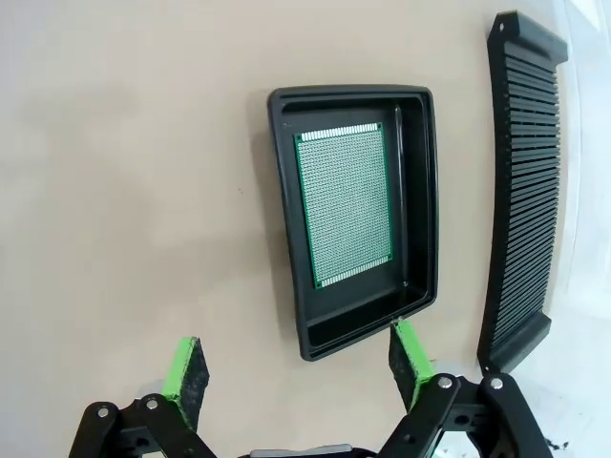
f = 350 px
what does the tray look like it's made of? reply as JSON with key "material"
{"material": "plastic"}
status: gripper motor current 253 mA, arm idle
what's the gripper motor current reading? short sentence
The gripper motor current is 253 mA.
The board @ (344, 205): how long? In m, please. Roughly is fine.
approximately 0.11 m
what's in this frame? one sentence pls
A green perforated circuit board sits in a black tray, with a slotted black rack to the right and two green-tipped gripper fingers at the bottom.
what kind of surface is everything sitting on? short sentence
It's a plain, smooth beige surface.
